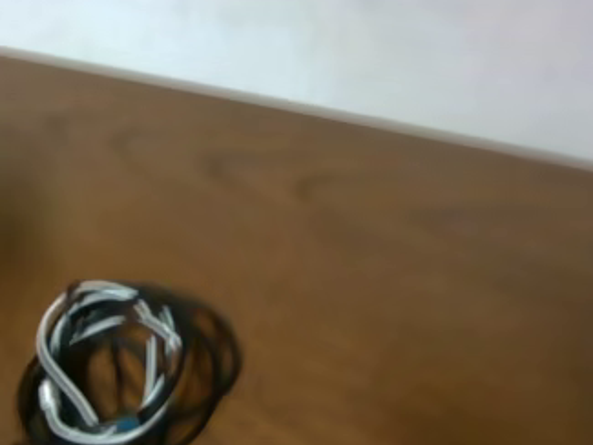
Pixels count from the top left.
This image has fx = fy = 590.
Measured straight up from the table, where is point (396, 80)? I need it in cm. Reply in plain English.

Relative to the table, the height of point (396, 80) is 3.9 cm.

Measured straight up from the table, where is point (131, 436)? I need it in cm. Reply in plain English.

Measured up from the table, point (131, 436) is at 4.1 cm.

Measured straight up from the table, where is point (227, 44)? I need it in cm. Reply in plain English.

Relative to the table, the height of point (227, 44) is 5.2 cm.

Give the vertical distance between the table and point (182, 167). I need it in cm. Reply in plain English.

Measured up from the table, point (182, 167) is at 0.0 cm.

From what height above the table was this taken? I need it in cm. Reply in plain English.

The camera is 34.7 cm above the table.

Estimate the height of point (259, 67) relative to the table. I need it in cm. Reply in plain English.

Point (259, 67) is 3.3 cm above the table.

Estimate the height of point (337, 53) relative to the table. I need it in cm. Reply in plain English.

Point (337, 53) is 5.7 cm above the table.

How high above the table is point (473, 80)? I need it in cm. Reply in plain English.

Point (473, 80) is 5.1 cm above the table.

